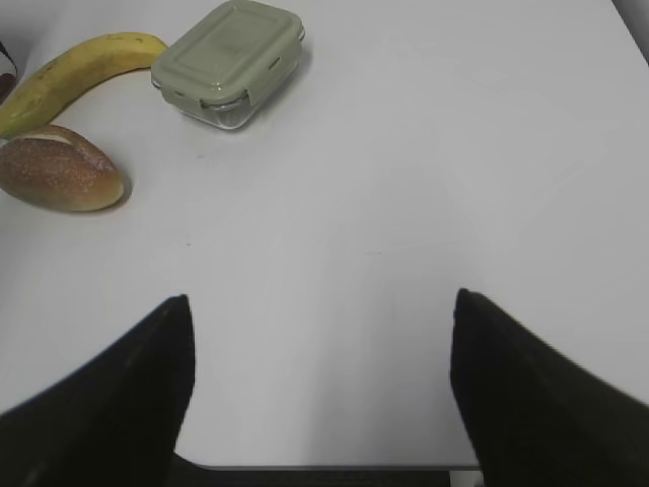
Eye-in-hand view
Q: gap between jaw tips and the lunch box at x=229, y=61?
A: 38.3cm.
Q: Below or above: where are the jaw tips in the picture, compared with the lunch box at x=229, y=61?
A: Below.
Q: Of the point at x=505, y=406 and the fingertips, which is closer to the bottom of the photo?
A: The point at x=505, y=406.
